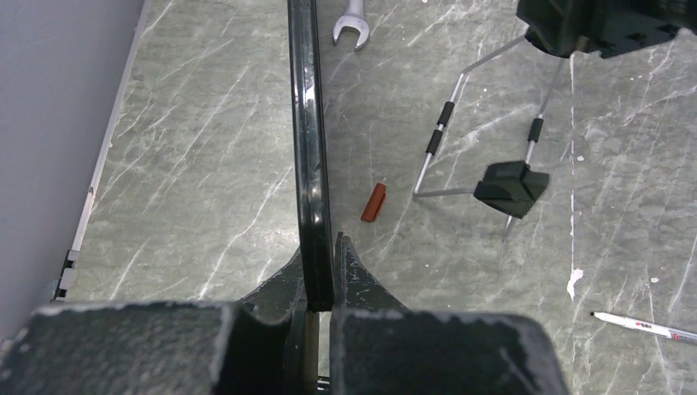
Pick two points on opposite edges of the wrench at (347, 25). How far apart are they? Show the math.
Real span ≈ 3.9 cm
Edge pixels: (334, 25), (368, 25)
Span in pixels = 368 - 334 = 34 px
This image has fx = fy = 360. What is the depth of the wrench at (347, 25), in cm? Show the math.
Depth = focal length * real span / span in pixels = 360 * 3.9 / 34 = 41.3 cm
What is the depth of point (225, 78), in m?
0.401
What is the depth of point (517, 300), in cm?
35.5
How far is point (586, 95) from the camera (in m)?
0.403
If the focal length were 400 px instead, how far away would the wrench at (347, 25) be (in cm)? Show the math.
Depth = focal length * real span / span in pixels = 400 * 3.9 / 34 = 45.9 cm
